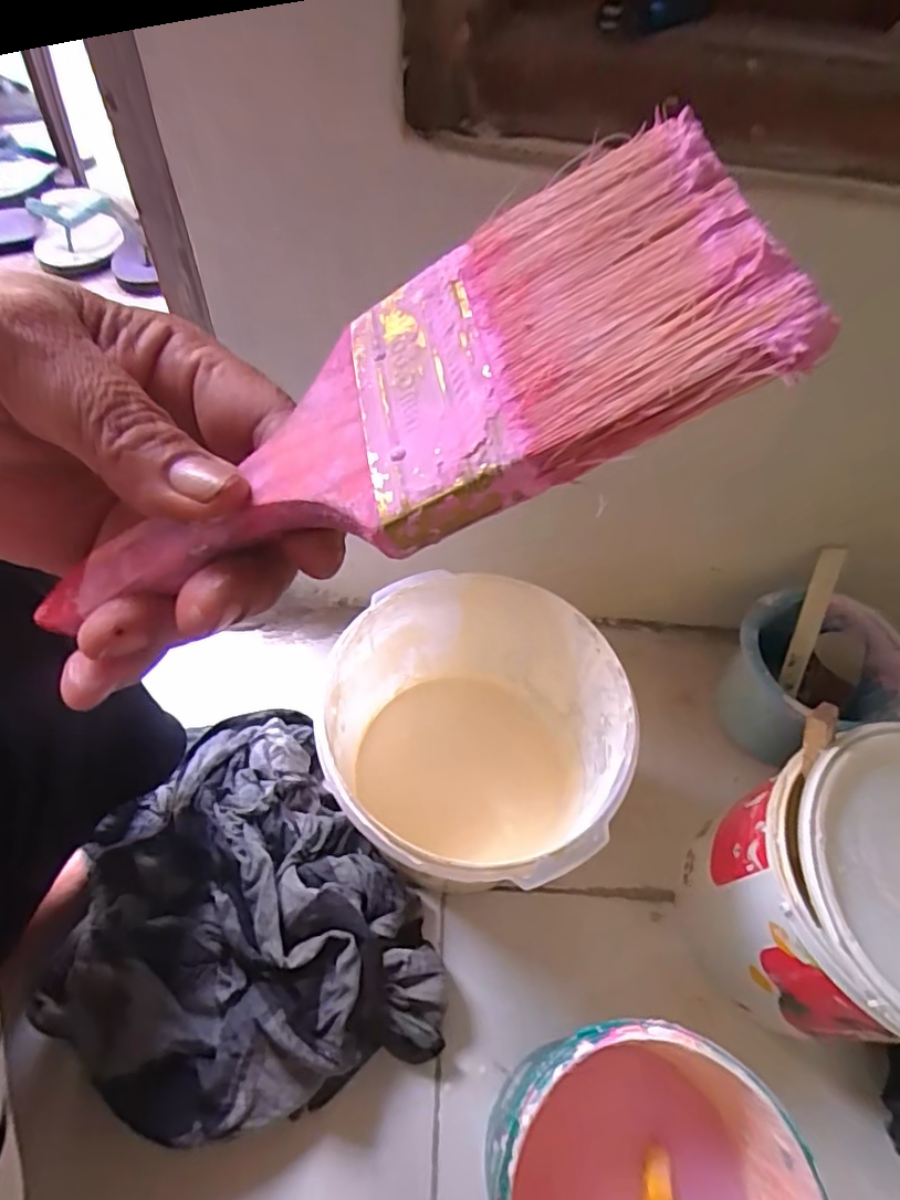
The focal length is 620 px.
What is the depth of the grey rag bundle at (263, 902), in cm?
46.4
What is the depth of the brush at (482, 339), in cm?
12.5
